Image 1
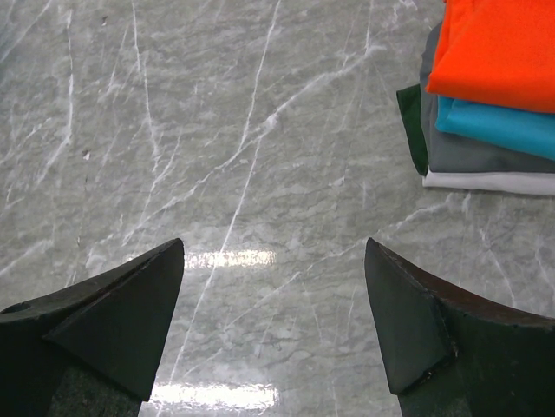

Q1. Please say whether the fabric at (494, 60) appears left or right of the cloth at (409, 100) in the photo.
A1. right

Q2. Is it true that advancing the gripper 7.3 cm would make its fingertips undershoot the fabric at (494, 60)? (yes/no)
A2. yes

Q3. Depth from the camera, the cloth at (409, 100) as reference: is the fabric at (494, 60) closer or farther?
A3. closer

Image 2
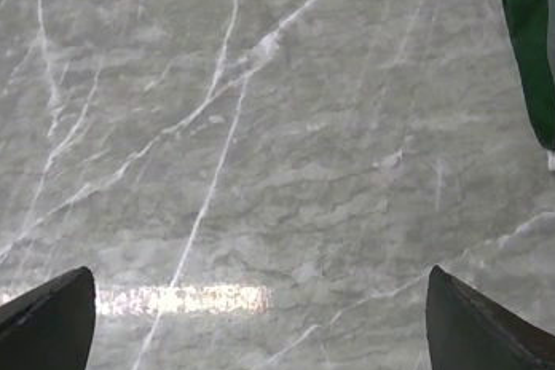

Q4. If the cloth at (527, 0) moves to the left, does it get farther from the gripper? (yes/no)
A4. no

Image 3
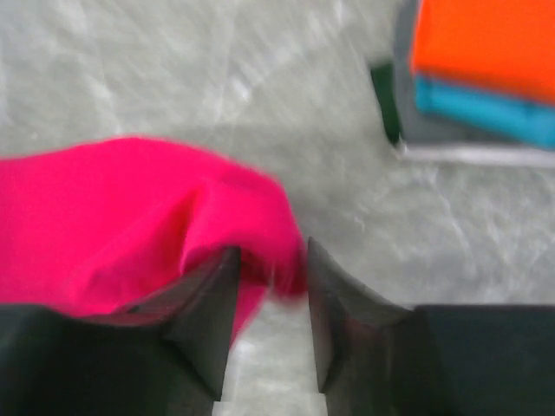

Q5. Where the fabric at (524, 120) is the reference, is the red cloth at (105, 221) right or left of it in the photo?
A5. left

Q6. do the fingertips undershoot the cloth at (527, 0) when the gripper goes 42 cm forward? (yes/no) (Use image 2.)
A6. no

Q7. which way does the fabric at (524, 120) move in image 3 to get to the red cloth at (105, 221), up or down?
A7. down

